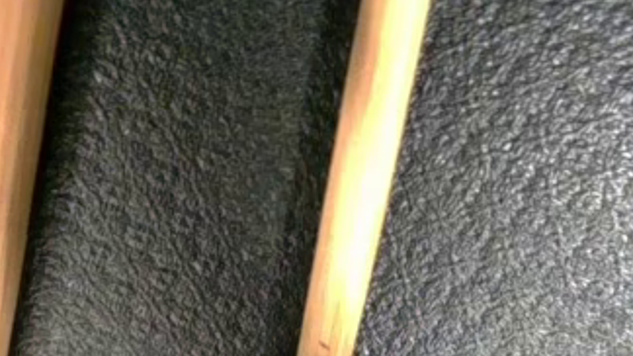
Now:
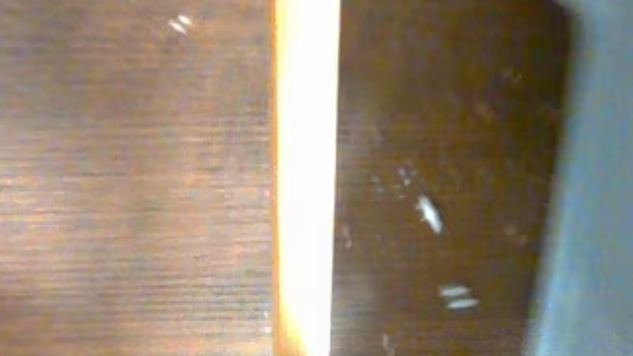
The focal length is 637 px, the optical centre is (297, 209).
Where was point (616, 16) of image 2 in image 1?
out of view
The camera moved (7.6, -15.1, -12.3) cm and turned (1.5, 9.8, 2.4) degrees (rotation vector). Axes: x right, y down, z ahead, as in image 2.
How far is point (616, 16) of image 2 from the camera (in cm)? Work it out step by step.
Match in image 1: out of view, so can't triangulate
Estimated depth: about 10.9 cm
